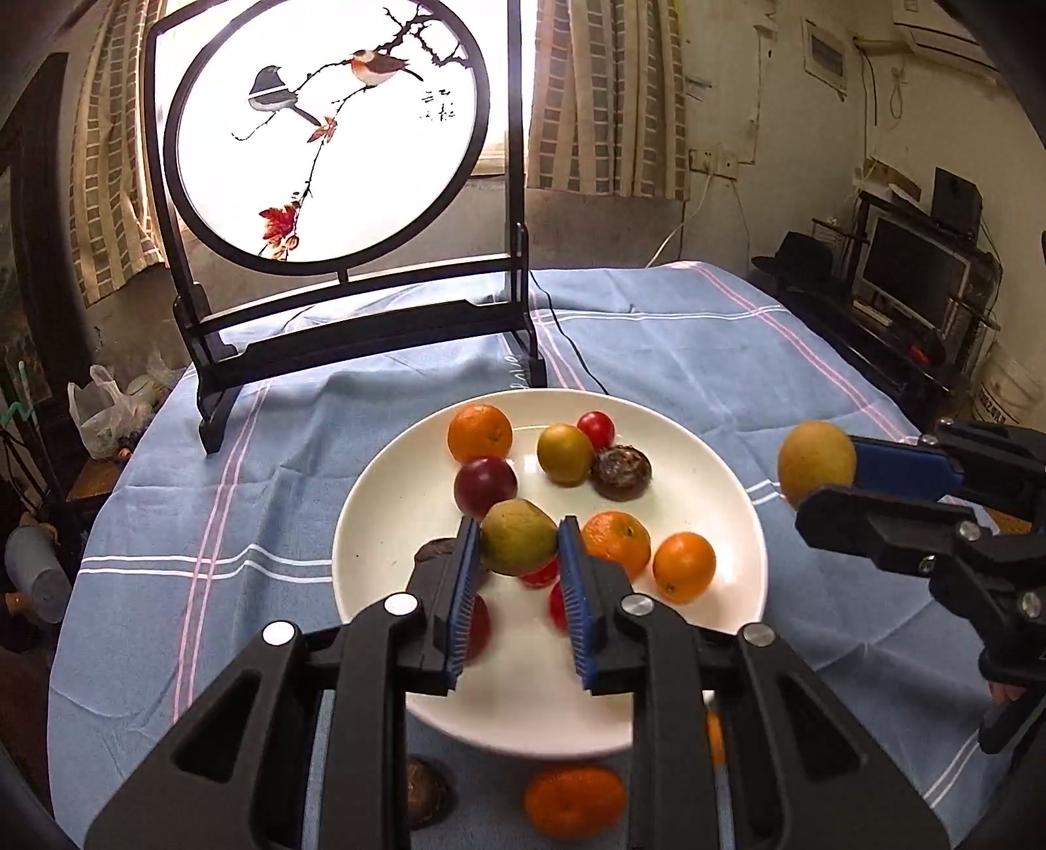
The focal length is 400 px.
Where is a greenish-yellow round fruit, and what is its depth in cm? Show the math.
Position in the image: (518, 538)
Edges: (519, 498), (519, 577)
Apparent span = 577 - 498 = 79 px
Physical span ~ 2.5 cm
Depth = focal length * physical span / apparent span = 400 * 2.5 / 79 = 12.7 cm
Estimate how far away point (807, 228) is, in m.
1.04
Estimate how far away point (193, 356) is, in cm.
29.8
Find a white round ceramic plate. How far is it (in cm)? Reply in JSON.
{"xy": [713, 484], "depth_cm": 25.0}
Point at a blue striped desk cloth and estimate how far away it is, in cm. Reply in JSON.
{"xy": [210, 523], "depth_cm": 24.3}
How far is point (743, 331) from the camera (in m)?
0.47
